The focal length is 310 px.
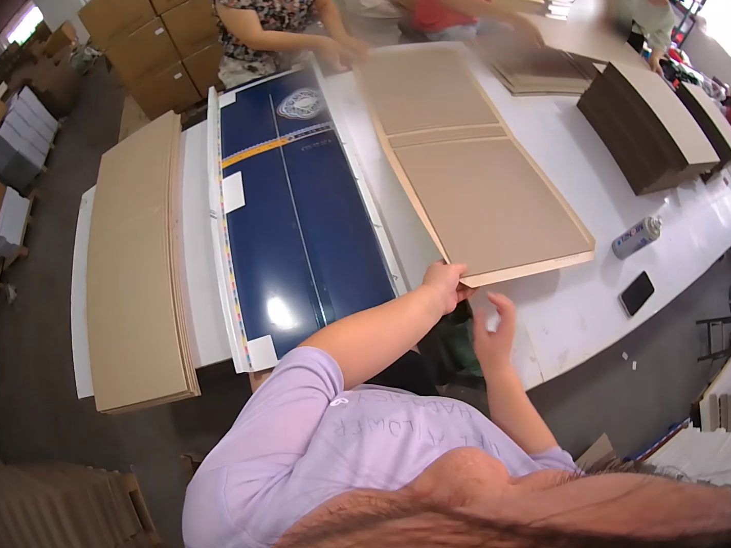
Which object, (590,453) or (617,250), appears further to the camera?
(590,453)

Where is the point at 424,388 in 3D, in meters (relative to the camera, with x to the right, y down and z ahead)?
(0.127, 0.247, 0.637)

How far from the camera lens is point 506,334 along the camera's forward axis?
1.558 ft

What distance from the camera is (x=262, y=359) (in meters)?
0.655

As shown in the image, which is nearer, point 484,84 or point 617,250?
point 617,250

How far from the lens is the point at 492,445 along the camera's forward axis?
0.279 m

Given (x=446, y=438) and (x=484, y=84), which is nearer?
(x=446, y=438)

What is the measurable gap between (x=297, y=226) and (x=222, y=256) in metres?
0.197

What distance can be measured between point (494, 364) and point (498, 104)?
80.9cm

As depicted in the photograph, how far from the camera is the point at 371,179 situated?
2.509 ft

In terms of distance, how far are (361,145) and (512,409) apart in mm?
719

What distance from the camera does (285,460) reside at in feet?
0.716

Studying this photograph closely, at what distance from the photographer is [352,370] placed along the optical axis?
38.6cm

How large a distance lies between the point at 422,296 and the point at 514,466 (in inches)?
10.71

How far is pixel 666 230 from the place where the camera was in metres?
0.687

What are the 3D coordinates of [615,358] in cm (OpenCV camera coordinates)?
(125.8, 41.7, 116.6)

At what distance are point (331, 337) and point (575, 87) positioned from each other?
1355 millimetres

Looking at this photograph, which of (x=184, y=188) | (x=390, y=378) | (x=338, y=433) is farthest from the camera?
(x=184, y=188)

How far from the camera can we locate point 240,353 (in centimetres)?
62.5

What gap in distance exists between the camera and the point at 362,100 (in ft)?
2.854

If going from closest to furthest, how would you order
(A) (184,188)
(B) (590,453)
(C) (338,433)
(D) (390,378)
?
(C) (338,433)
(D) (390,378)
(A) (184,188)
(B) (590,453)

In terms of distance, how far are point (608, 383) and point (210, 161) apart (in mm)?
1953

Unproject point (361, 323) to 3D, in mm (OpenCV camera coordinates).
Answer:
(-6, 63, 399)
